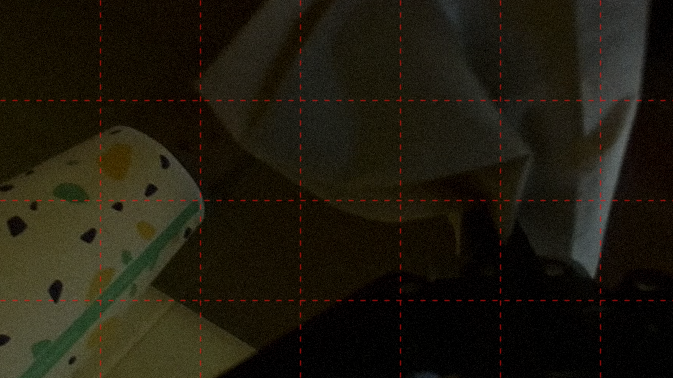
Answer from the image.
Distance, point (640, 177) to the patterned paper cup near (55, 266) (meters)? 0.194 m
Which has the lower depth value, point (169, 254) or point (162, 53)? point (162, 53)
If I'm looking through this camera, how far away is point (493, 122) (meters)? 0.138 m
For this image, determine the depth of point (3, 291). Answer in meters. 0.200 m
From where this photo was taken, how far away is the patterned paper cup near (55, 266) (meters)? 0.212 m
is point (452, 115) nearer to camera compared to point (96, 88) yes
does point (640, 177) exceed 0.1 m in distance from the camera yes
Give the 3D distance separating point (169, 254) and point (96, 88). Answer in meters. 0.081 m
